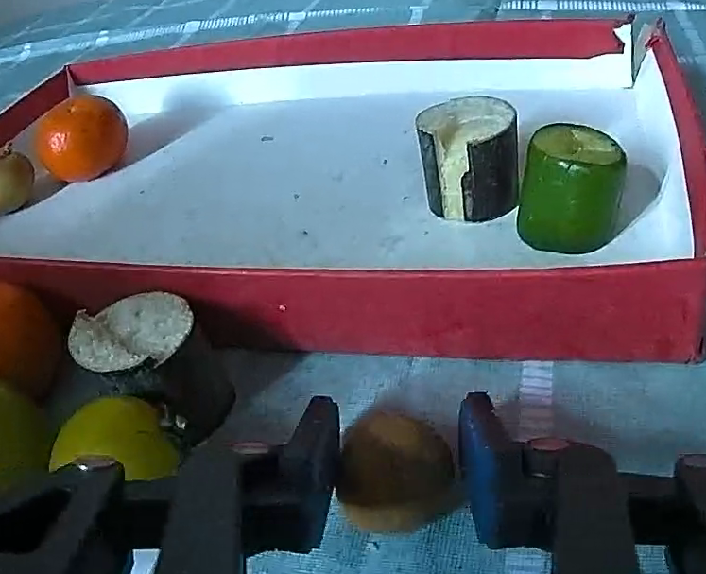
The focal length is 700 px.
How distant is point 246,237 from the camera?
26.1 cm

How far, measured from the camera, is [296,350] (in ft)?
0.681

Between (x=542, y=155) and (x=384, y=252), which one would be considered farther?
(x=384, y=252)

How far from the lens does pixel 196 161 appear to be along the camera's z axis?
0.319 metres

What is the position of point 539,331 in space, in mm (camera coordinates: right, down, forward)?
(48, 12, 179)

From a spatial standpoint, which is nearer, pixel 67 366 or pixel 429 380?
pixel 429 380

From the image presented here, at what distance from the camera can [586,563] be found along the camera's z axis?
6.6 centimetres

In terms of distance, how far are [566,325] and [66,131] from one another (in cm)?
24.3

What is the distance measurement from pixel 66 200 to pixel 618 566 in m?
0.302

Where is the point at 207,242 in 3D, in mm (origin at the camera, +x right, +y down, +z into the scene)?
(-55, -16, 263)

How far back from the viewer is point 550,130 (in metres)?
0.224

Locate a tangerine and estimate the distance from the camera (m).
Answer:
[84,137], 0.307 m

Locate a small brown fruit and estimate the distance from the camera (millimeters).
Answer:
(4, 180), 298 millimeters

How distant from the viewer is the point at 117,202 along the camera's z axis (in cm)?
30.0

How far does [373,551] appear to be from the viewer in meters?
0.150

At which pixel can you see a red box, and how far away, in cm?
[283, 312], 19.3 cm

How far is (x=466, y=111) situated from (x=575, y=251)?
6.4 cm

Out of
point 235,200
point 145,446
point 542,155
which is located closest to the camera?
point 145,446

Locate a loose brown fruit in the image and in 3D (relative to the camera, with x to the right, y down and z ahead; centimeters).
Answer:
(396, 468), at (0.8, 3.4, 12.8)

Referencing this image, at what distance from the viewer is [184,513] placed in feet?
0.256

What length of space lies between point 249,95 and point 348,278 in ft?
0.702
